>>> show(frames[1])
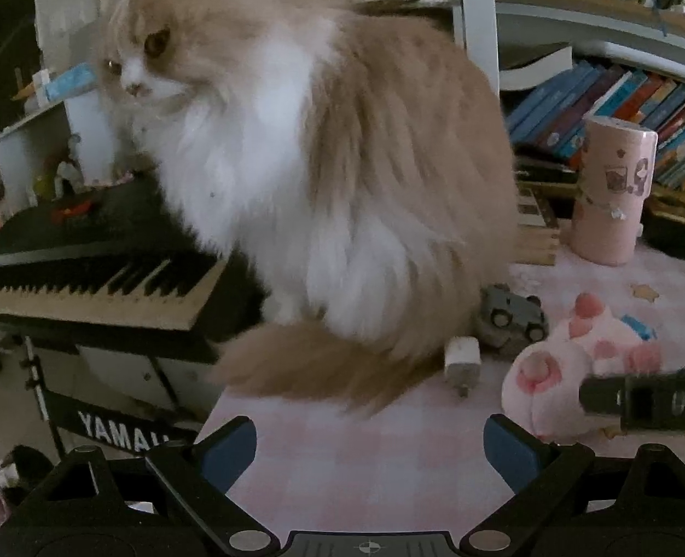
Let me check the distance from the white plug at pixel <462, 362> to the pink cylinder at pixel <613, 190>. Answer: around 26.9 centimeters
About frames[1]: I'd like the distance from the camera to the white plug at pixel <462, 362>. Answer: around 26.8 centimeters
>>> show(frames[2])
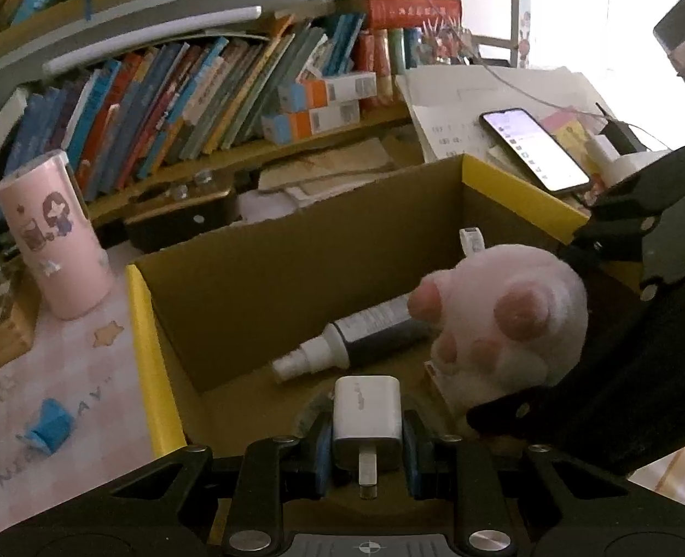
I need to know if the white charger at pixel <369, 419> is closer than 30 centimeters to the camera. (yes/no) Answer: yes
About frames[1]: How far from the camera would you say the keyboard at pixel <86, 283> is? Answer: around 49.4 centimeters
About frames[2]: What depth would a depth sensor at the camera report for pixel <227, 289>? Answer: around 23.9 centimeters
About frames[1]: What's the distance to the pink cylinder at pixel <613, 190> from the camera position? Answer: around 35.7 centimeters
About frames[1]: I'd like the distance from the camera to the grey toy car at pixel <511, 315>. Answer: around 27.9 centimeters
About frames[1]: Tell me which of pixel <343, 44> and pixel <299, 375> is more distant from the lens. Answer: pixel <299, 375>
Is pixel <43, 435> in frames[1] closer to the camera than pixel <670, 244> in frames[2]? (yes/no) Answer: no
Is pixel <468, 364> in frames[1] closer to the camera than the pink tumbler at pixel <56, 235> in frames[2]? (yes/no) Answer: yes
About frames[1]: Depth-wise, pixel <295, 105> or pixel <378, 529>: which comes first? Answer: pixel <378, 529>
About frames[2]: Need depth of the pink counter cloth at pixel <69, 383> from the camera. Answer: around 29.4 centimeters
